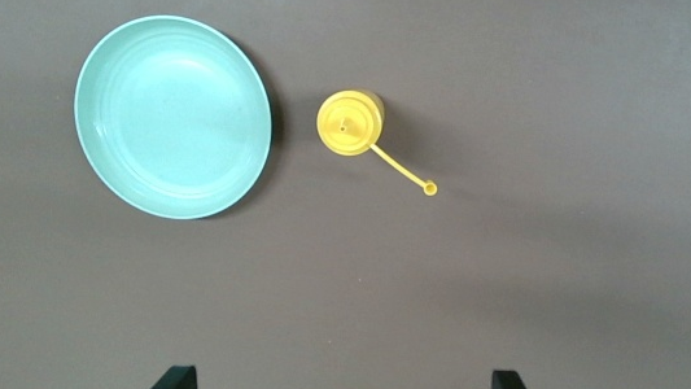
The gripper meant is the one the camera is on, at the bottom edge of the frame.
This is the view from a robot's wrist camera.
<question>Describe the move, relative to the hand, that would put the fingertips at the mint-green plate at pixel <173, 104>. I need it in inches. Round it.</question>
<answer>8in left, then 4in up, then 14in forward</answer>
